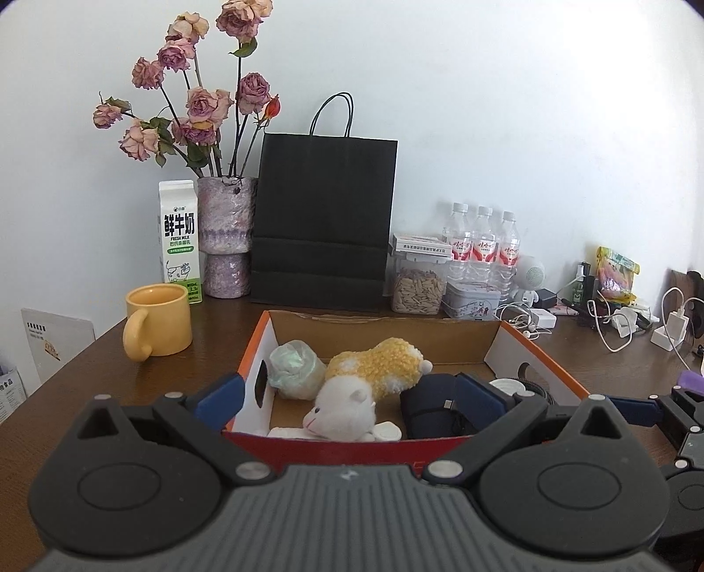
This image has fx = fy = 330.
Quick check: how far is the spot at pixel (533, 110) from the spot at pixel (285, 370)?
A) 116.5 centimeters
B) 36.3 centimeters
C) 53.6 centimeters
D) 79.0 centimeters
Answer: D) 79.0 centimeters
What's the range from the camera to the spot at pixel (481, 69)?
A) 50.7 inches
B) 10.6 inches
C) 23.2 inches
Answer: C) 23.2 inches
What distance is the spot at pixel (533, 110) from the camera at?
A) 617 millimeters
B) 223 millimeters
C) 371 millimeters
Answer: A) 617 millimeters
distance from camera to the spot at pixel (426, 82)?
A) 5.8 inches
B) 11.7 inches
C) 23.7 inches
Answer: C) 23.7 inches
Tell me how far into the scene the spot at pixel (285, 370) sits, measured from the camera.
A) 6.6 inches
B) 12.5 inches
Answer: B) 12.5 inches
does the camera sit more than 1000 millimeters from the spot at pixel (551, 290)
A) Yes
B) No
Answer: B) No
